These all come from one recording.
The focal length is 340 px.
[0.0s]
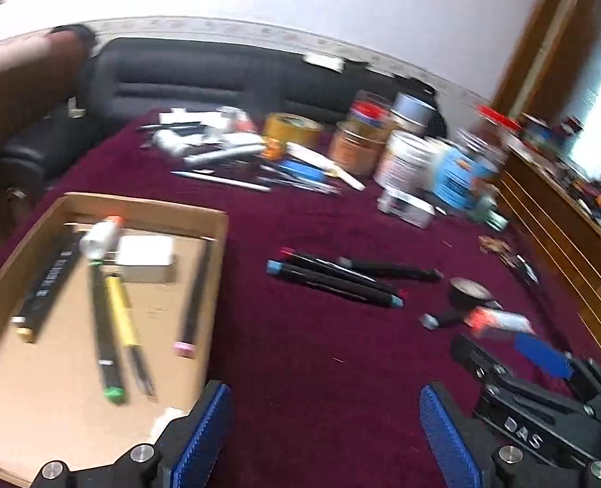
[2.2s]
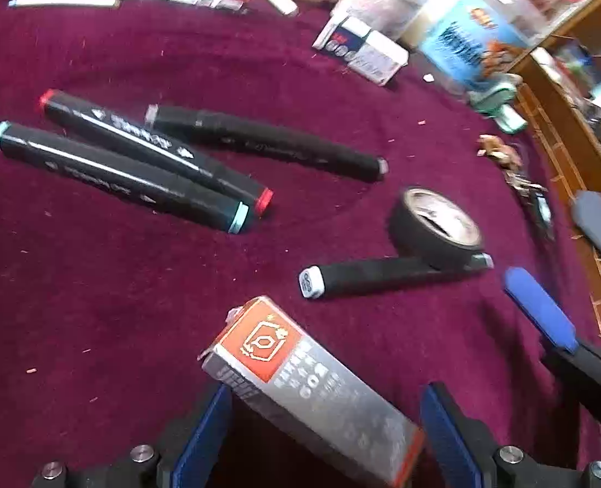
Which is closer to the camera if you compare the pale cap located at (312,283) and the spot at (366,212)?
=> The pale cap located at (312,283).
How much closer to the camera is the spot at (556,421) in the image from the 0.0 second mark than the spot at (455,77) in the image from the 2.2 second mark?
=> 0.226 metres.
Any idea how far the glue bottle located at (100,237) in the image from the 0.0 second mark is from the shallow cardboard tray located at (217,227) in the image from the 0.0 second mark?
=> Roughly 0.128 metres.
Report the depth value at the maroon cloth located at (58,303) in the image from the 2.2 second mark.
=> Roughly 0.107 metres.
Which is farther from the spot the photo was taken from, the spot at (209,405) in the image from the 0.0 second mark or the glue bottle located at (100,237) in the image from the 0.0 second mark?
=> The glue bottle located at (100,237) in the image from the 0.0 second mark.
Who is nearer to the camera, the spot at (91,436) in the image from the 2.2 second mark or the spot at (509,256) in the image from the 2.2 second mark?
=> The spot at (91,436) in the image from the 2.2 second mark.
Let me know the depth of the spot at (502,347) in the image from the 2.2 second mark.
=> Roughly 0.197 metres.
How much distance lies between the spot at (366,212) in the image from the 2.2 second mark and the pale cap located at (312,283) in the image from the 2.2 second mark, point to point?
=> Roughly 0.071 metres.
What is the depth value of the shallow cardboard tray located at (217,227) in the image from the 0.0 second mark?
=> Roughly 0.361 metres.
